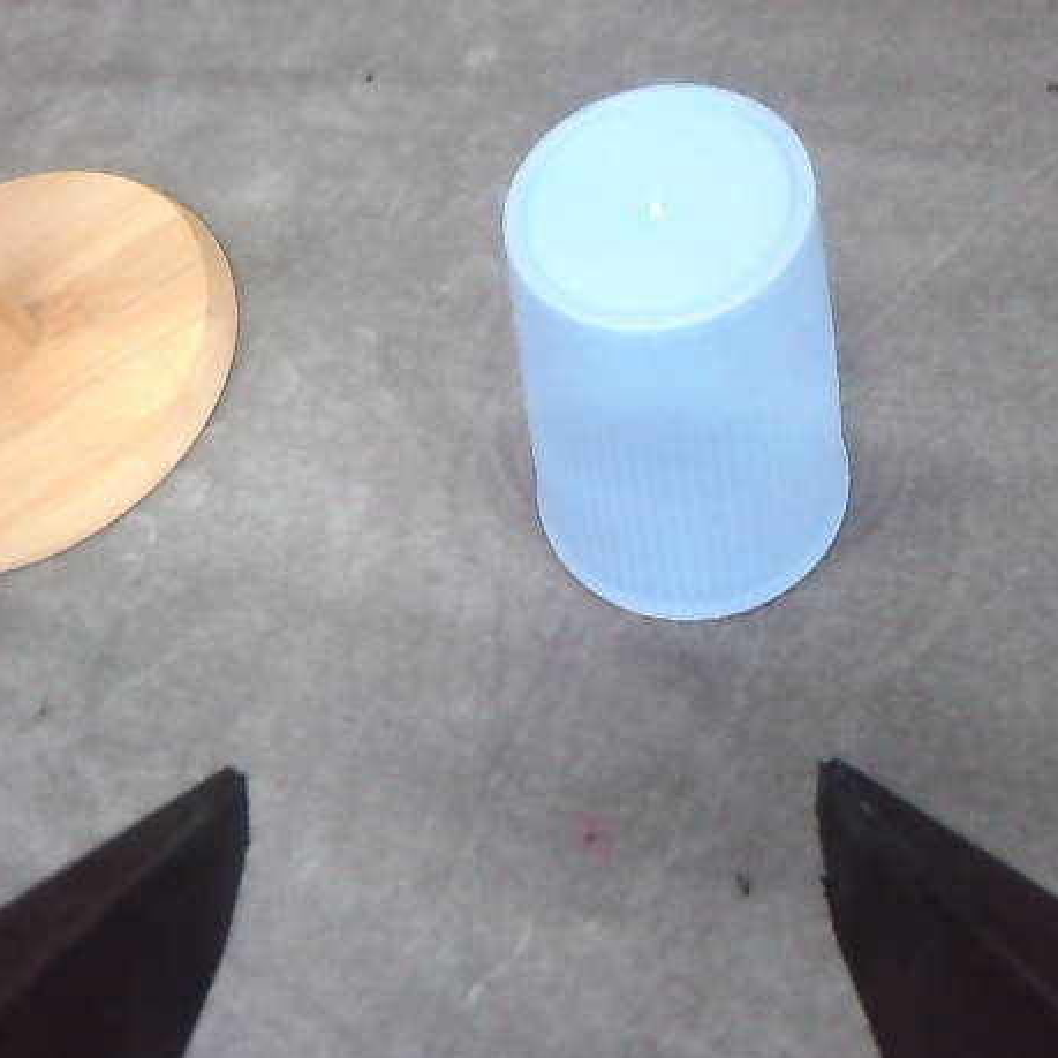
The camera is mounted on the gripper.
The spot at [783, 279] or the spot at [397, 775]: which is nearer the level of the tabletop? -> The spot at [397, 775]
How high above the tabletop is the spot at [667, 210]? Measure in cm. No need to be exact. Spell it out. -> Eleven centimetres
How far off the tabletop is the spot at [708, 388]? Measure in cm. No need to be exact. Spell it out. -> Nine centimetres
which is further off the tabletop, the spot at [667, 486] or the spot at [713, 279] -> The spot at [713, 279]
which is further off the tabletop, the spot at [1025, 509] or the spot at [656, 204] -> The spot at [656, 204]
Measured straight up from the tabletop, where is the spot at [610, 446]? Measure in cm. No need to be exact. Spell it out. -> Seven centimetres
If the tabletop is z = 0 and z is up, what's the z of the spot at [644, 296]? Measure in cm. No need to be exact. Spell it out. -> Eleven centimetres
